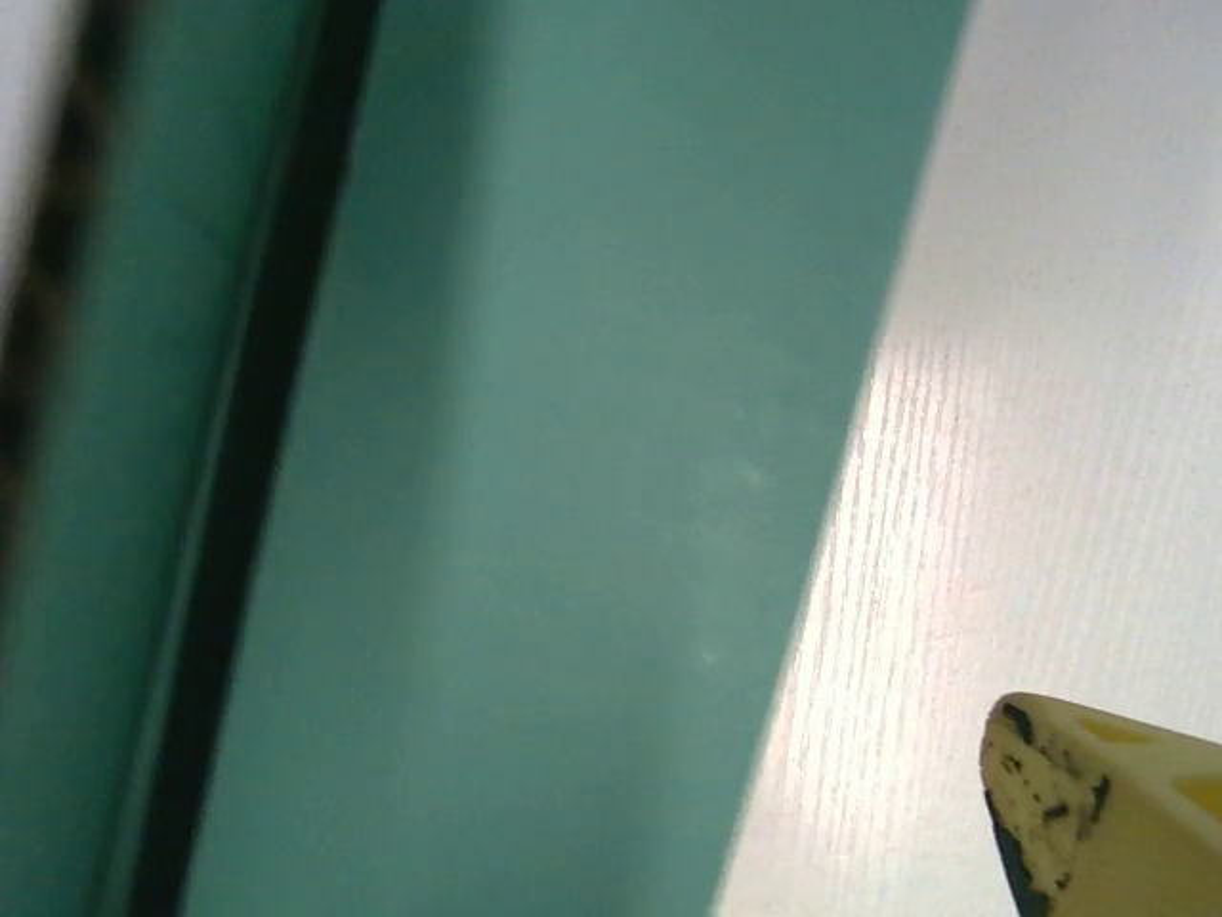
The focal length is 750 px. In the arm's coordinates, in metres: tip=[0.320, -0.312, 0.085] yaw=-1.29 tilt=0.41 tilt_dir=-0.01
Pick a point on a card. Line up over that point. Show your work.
Card: pixel (556, 478)
Where the gripper would land: (579, 596)
Error right in the image ≈ -0.005 m
Error up in the image ≈ 0.025 m
Image right, in the arm's axes = (cos(yaw), sin(yaw)) = (cos(-1.29), sin(-1.29)) = (0.277, -0.961)
Image up, in the arm's axes = (-sin(yaw), cos(yaw)) = (0.961, 0.277)
Move = error right * image right + error up * image up = -0.005 * (0.277, -0.961) + 0.025 * (0.961, 0.277) = (0.023, 0.012) m
Target = tip + move = (0.320, -0.312) + (0.023, 0.012) = (0.343, -0.300) m
Length of the move = sqrt(0.023^2 + 0.012^2) = 0.026 m
Lined up before the move (within 0.02 m)? 0.026 >= 0.02, so no
